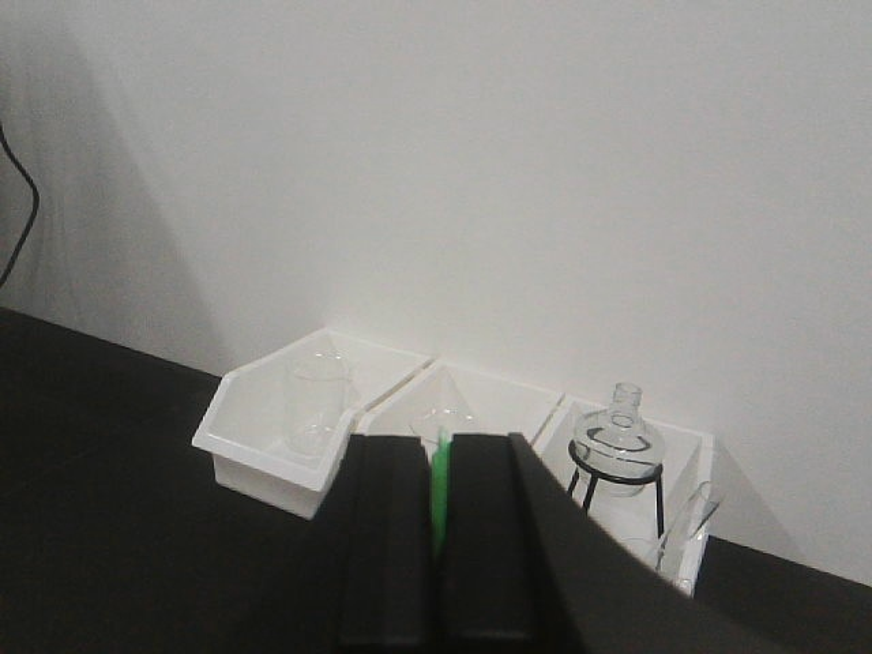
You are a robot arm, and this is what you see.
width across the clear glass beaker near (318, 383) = 3 inches
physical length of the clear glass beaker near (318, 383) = 5 inches
